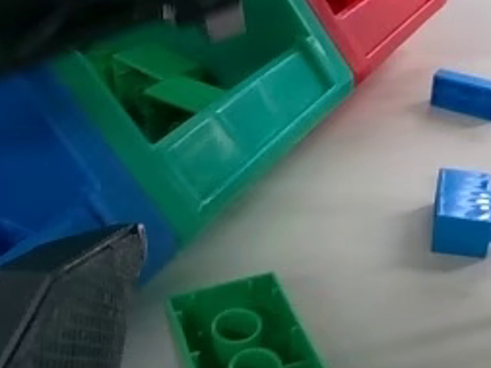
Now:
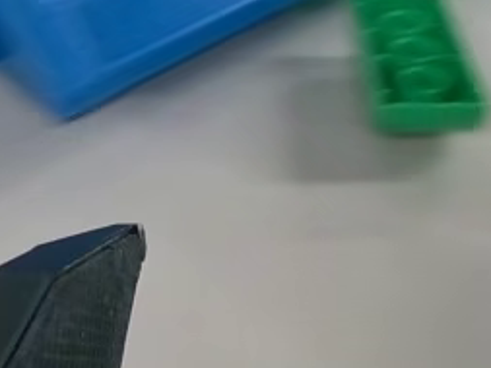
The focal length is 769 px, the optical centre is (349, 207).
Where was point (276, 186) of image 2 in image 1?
out of view
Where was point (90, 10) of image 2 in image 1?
out of view
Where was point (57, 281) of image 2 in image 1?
on the gripper
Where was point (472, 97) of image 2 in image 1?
out of view
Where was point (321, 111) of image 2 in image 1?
out of view
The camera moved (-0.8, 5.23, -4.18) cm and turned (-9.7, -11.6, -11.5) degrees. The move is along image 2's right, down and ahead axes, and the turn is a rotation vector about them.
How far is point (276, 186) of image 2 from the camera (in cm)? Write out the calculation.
In image 1: out of view, so can't triangulate
Depth by eye ~ 21.7 cm
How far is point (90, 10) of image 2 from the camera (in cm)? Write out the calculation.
In image 1: out of view, so can't triangulate
Depth by eye ~ 19.4 cm
